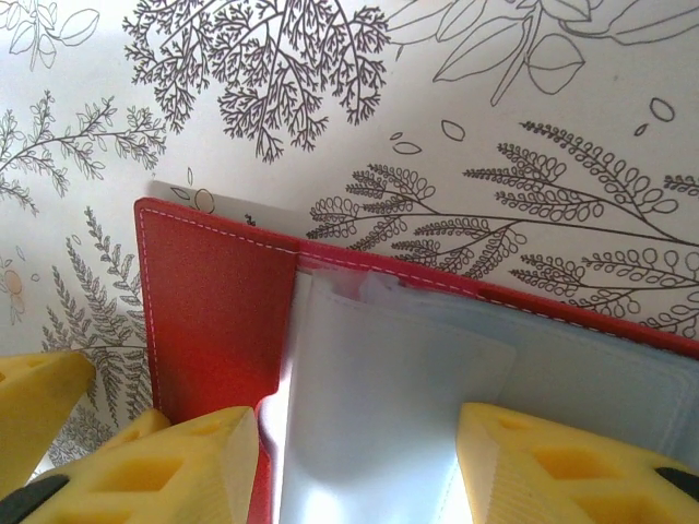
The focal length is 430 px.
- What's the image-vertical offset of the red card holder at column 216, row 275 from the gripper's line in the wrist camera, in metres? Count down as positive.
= -0.018
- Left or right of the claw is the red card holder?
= left
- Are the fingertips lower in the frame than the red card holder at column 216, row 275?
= yes
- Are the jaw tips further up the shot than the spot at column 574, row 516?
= yes
